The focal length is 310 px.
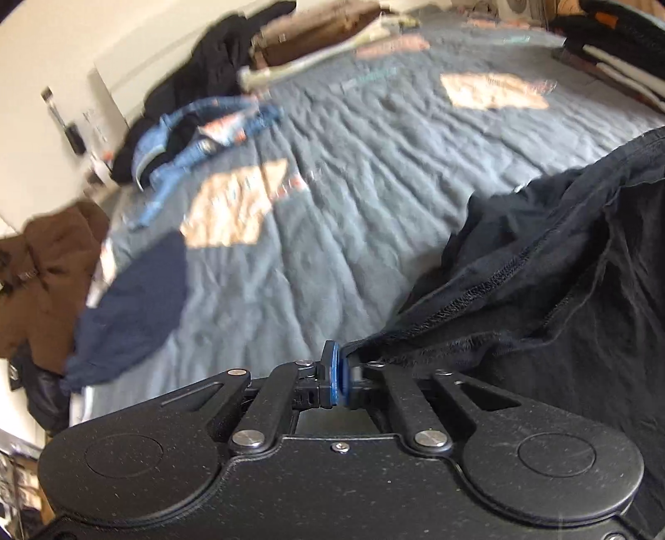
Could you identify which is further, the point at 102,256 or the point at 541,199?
the point at 102,256

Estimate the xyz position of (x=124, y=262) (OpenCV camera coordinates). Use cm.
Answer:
(-40.2, -2.0, 48.1)

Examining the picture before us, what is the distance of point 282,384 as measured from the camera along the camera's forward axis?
0.292ft

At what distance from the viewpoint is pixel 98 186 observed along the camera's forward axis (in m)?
1.117

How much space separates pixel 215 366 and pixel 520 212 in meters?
0.326

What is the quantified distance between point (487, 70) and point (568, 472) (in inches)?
30.34

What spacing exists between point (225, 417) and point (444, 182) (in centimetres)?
35.5

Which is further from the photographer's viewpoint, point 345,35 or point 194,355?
point 345,35

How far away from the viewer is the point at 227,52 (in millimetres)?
753

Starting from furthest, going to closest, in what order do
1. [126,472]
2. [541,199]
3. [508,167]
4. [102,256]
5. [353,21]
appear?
1. [353,21]
2. [102,256]
3. [508,167]
4. [541,199]
5. [126,472]

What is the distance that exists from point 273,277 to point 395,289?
0.447 feet

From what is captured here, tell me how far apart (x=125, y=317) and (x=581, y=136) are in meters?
0.737

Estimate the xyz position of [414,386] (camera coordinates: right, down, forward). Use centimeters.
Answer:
(2.2, 3.4, 8.7)

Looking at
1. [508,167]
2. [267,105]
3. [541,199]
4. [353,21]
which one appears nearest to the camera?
[541,199]

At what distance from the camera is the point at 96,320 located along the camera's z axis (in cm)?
37.8

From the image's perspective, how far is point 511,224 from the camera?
22.7 centimetres

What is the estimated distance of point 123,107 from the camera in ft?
3.292

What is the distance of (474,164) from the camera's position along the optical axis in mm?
360

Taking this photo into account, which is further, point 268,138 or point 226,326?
point 268,138

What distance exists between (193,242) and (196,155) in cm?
27.9

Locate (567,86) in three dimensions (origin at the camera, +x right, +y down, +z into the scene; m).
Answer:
(0.482, -0.395, 0.431)

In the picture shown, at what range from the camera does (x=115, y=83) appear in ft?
2.998

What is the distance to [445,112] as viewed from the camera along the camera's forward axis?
1.516ft
